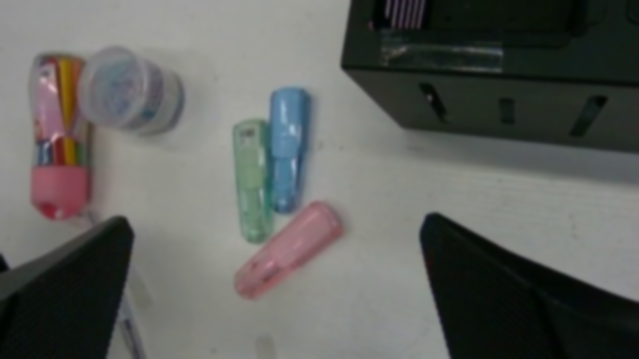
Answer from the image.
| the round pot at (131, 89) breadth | 5.3 cm |
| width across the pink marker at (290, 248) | 2.6 cm |
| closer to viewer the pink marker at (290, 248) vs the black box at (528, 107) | the black box |
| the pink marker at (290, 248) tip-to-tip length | 8.7 cm |
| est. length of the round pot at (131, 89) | 7.6 cm |
